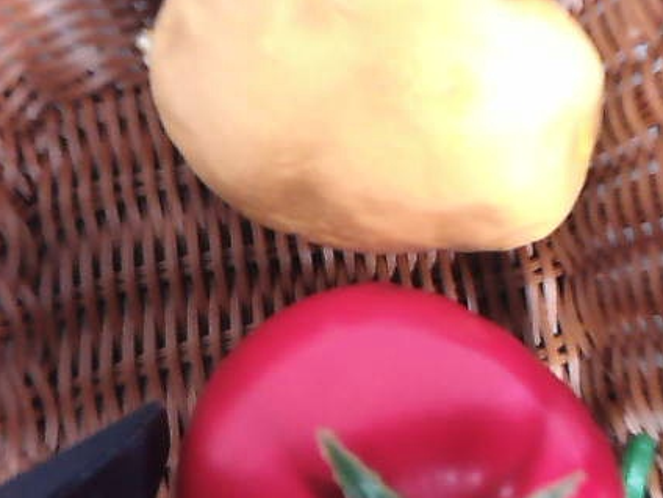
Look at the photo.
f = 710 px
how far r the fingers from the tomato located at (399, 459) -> 1.5 cm.
